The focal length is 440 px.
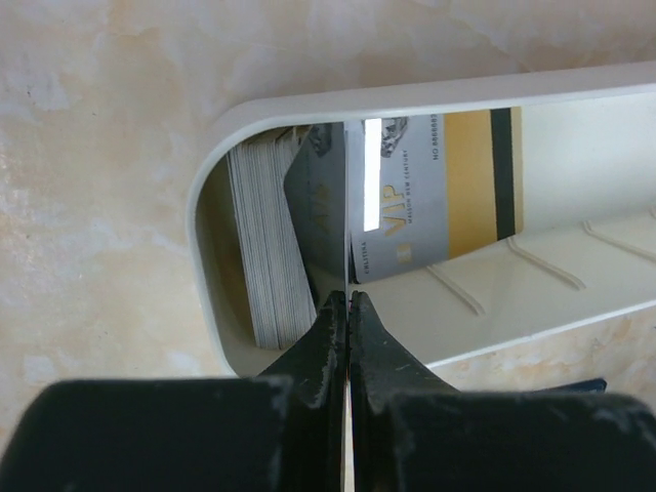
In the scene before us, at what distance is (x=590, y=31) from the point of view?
22.1cm

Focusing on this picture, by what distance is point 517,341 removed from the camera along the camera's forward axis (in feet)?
0.590

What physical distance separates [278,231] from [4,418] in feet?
0.587

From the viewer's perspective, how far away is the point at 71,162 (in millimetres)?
188

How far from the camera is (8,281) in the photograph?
7.87 inches

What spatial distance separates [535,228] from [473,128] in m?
0.081

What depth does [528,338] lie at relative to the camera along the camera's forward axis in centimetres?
18.1

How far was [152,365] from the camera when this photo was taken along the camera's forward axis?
0.233 meters

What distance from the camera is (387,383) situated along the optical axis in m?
0.075

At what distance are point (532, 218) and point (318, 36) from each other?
158 mm

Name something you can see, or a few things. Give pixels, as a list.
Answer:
- white tray (482, 87)
- thin credit card (340, 207)

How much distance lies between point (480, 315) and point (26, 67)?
210mm

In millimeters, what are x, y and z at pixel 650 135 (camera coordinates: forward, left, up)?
(253, -193, 66)

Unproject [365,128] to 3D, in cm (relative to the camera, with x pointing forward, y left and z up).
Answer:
(20.2, -1.7, 5.4)

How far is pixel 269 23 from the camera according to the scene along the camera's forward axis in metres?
0.186

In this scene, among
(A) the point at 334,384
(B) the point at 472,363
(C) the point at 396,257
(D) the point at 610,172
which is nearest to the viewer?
(A) the point at 334,384

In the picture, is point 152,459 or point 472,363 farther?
point 472,363

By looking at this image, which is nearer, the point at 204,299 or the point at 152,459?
the point at 152,459
